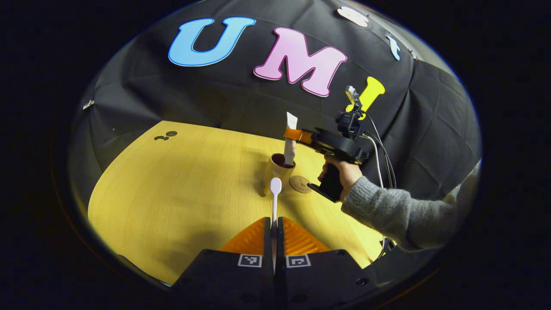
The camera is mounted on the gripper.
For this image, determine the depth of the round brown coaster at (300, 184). 45.4 cm.
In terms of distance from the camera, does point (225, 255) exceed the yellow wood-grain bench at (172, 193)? Nope.
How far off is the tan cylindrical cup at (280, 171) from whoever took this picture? 34.4 cm.
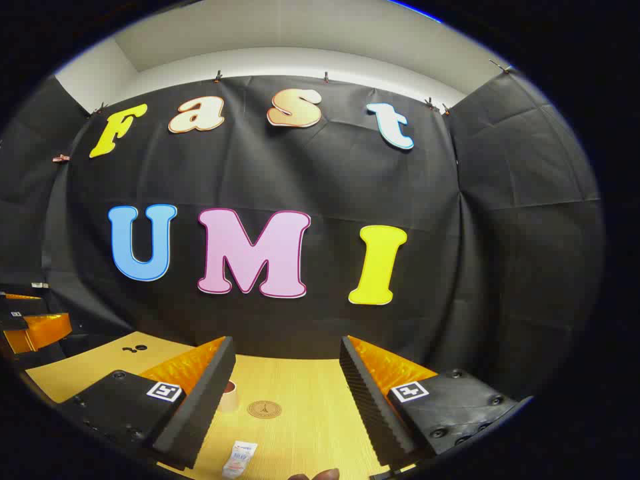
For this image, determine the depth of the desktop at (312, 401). 43.5 cm.
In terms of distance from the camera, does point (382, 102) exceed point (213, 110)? Yep.
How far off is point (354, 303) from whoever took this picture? 68.6 cm.
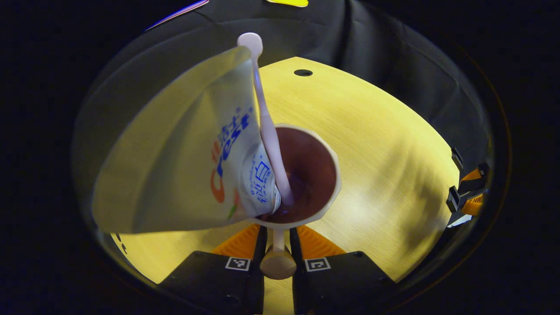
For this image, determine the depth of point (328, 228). 16.1 cm.
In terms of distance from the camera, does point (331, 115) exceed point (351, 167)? Yep.
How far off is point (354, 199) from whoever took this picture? 17.7 cm.
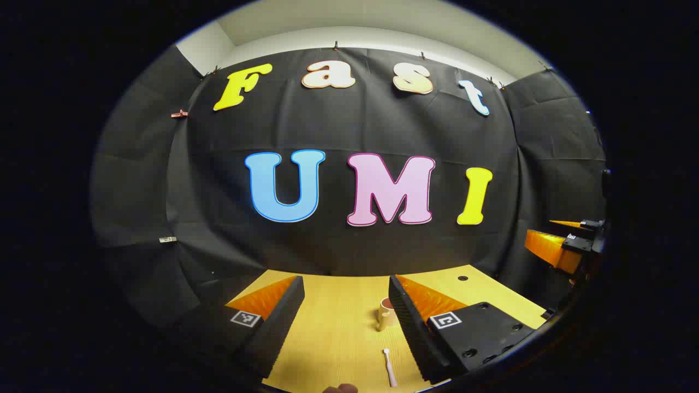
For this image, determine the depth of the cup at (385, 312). 37.8 cm.
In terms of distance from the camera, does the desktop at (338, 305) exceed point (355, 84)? Nope.
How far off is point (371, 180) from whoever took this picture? 65.5 cm.
